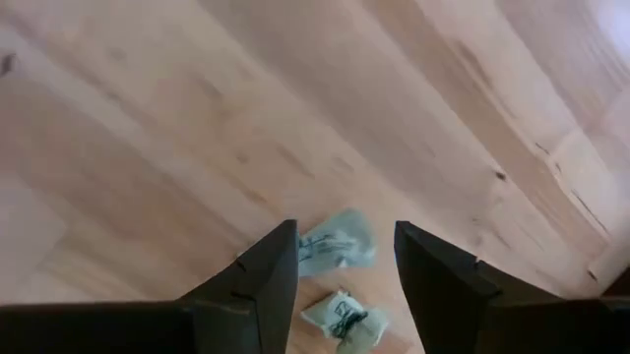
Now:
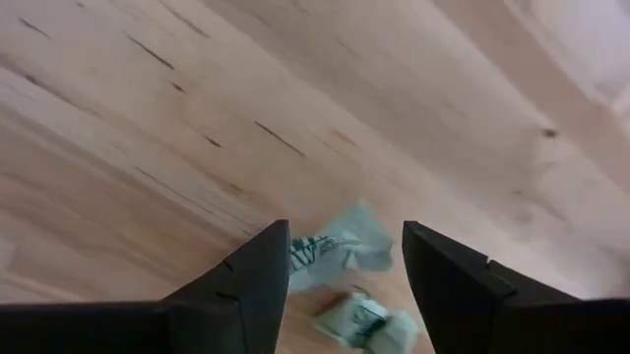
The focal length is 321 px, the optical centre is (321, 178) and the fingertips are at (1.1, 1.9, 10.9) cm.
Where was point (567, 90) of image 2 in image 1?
[514, 145]
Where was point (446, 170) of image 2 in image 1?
[419, 195]
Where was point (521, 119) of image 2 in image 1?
[479, 163]
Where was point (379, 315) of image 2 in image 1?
[357, 310]
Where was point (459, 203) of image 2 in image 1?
[427, 222]
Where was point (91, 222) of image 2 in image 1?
[131, 213]
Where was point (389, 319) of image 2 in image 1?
[364, 314]
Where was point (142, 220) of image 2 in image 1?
[173, 215]
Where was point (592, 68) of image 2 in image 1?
[533, 131]
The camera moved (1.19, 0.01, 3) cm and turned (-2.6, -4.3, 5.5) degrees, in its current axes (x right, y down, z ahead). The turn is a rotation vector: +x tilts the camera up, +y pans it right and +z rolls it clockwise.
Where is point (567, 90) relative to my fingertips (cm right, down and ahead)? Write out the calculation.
Match in image 1: (514, 145)
Lens distortion: small
With the camera's turn undone = (514, 145) rotated by (2.6, 4.3, -5.5) degrees = (545, 108)
Disparity in x = 545 - 567 = -22 px
Pixels from centre = 545 - 321 = 224 px
Depth = (focal length * move right - pixels from centre * move ahead) / disparity = (321 * 1.19 - 224 * 3) / (-22) = (381.99 - 672) / (-22) = -290.01 / (-22) = 13.2 cm
Right of the camera: about 10.3 cm
Down from the camera: about -3.6 cm
From the fingertips = (right, down, depth) - fingertips = (10.3, -3.6, 13.2) - (1.1, 1.9, 10.9) = (9.2, -5.5, 2.3) cm
Between the fingers? no
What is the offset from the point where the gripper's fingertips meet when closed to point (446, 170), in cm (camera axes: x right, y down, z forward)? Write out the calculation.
Match in image 1: (419, 195)
Lens distortion: small
With the camera's turn undone = (419, 195) rotated by (2.6, 4.3, -5.5) degrees = (446, 170)
Disparity in x = 446 - 446 = 0 px, too small to triangulate
Estimated depth: about 12.7 cm
Right of the camera = (x - centre x) * depth / focal length = (446 - 321) * 12.7 / 321 = 4.9 cm
Down from the camera = (y - centre y) * depth / focal length = (170 - 178) * 12.7 / 321 = -0.3 cm
From the fingertips = (right, down, depth) - fingertips = (4.9, -0.3, 12.7) - (1.1, 1.9, 10.9) = (3.8, -2.2, 1.8) cm
Between the fingers? no
